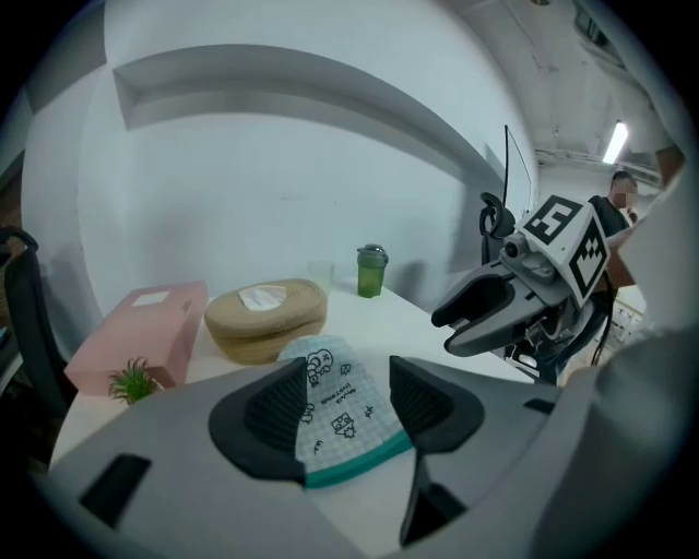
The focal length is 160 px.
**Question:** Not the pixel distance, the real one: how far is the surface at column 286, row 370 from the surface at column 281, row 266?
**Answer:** approx 55.5cm

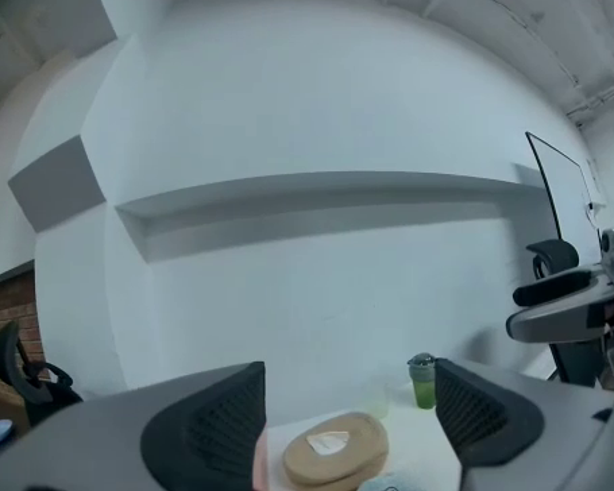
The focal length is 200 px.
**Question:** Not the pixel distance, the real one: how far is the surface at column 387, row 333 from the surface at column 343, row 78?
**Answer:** approx 99.8cm

